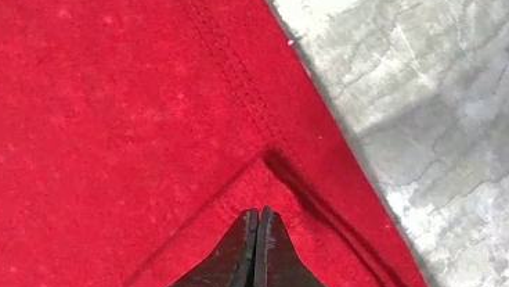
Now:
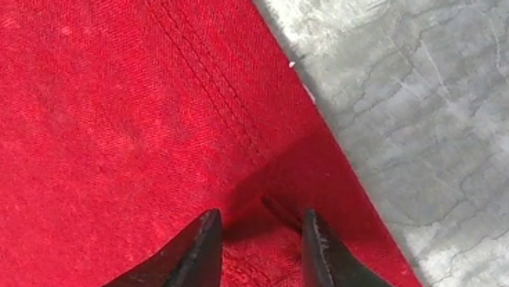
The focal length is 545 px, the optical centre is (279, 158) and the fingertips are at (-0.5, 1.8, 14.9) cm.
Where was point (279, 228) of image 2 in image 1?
[279, 187]
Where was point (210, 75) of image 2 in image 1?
[225, 54]
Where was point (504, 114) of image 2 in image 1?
[466, 83]
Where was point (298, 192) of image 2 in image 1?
[295, 155]
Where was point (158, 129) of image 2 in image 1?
[180, 102]
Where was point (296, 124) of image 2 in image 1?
[294, 94]
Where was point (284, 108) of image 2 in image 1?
[284, 81]
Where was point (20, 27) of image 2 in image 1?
[70, 17]
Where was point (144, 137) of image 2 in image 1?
[168, 109]
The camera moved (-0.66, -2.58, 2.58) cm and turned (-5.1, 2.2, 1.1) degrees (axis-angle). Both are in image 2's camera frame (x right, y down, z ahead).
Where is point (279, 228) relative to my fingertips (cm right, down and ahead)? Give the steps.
Match in image 1: (279, 187)
Lens distortion: small
With the camera's turn undone = (279, 187) rotated by (5.1, -2.2, -1.1) degrees = (258, 139)
Parallax in y = 139 - 228 = -89 px
Pixels from centre = 139 - 158 = -19 px
Depth = (focal length × move down - pixels from centre × move ahead) / parallax = (545 × (-2.58) - (-19) × 2.58) / (-89) = (-1406.1 - (-49.02)) / (-89) = -1357.08 / (-89) = 15.2 cm
Right of the camera = (x - centre x) × depth / focal length = (279 - 279) × 15.2 / 545 = 0.0 cm
Down from the camera = (y - centre y) × depth / focal length = (228 - 158) × 15.2 / 545 = 2.0 cm
Offset = (right, down, depth) - fingertips = (0.0, 2.0, 15.2) - (-0.5, 1.8, 14.9) = (0.5, 0.2, 0.3) cm
Would closing now pinch that exact spot? yes
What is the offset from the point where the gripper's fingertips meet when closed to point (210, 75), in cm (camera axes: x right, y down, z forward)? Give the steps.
Match in image 1: (225, 54)
Lens distortion: small
With the camera's turn undone = (225, 54) rotated by (5.1, -2.2, -1.1) degrees = (200, 3)
Parallax in y = 3 - 75 = -72 px
Pixels from centre = 3 - 158 = -155 px
Depth = (focal length × move down - pixels from centre × move ahead) / parallax = (545 × (-2.58) - (-155) × 2.58) / (-72) = (-1406.1 - (-399.9)) / (-72) = -1006.2 / (-72) = 14.0 cm
Right of the camera = (x - centre x) × depth / focal length = (210 - 279) × 14.0 / 545 = -1.8 cm
Down from the camera = (y - centre y) × depth / focal length = (75 - 158) × 14.0 / 545 = -2.1 cm
Offset = (right, down, depth) - fingertips = (-1.8, -2.1, 14.0) - (-0.5, 1.8, 14.9) = (-1.3, -3.9, -0.9) cm
Would closing now pinch that exact spot? no
